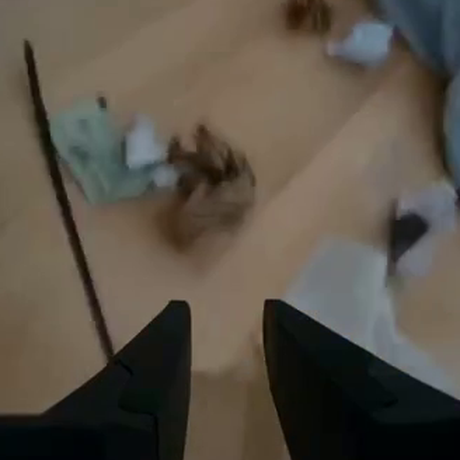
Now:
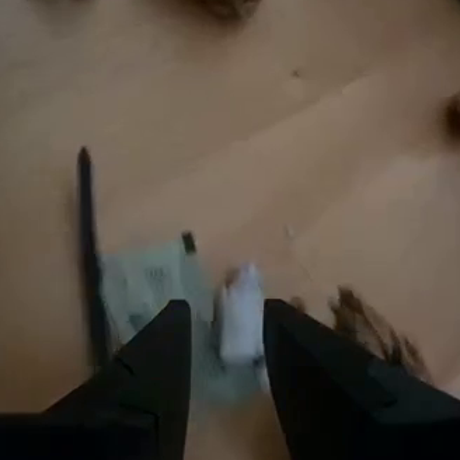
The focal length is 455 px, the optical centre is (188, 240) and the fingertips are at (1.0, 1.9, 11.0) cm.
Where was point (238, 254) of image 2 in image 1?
[136, 110]
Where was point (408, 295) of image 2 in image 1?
[251, 135]
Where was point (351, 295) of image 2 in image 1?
[204, 128]
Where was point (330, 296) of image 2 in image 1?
[192, 130]
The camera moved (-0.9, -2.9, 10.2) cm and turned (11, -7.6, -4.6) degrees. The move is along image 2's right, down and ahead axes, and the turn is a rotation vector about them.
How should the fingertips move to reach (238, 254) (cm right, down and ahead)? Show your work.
Same point in image 1: (136, 110)
Lens distortion: small
With the camera's turn undone = (136, 110) rotated by (-11, 7.6, 4.6) degrees = (204, 200)
Parallax in y = 200 − 254 = -54 px
Pixels from centre = 200 − 240 = -40 px
Depth = (focal length × move down − pixels from centre × move ahead) / parallax = (455 × (-2.9) − (-40) × 10.2) / (-54) = (-1319.5 − (-408)) / (-54) = -911.5 / (-54) = 16.9 cm
Right of the camera = (x − centre x) × depth / focal length = (238 − 188) × 16.9 / 455 = 1.9 cm
Down from the camera = (y − centre y) × depth / focal length = (254 − 240) × 16.9 / 455 = 0.5 cm
Offset = (right, down, depth) − fingertips = (1.9, 0.5, 16.9) − (1.0, 1.9, 11.0) = (0.9, -1.4, 5.9) cm
Between the fingers? no
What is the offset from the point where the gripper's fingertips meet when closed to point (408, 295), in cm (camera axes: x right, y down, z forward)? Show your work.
Same point in image 1: (251, 135)
Lens distortion: small
With the camera's turn undone = (251, 135) rotated by (-11, 7.6, 4.6) degrees = (317, 230)
Parallax in x = 317 − 408 = -91 px
Pixels from centre = 317 − 188 = 129 px
Depth = (focal length × move right − pixels from centre × move ahead) / parallax = (455 × (-0.9) − 129 × 10.2) / (-91) = (-409.5 − 1315.8) / (-91) = -1725.3 / (-91) = 19.0 cm
Right of the camera = (x − centre x) × depth / focal length = (408 − 188) × 19.0 / 455 = 9.2 cm
Down from the camera = (y − centre y) × depth / focal length = (295 − 240) × 19.0 / 455 = 2.3 cm
Offset = (right, down, depth) − fingertips = (9.2, 2.3, 19.0) − (1.0, 1.9, 11.0) = (8.2, 0.4, 8.0) cm
Between the fingers? no
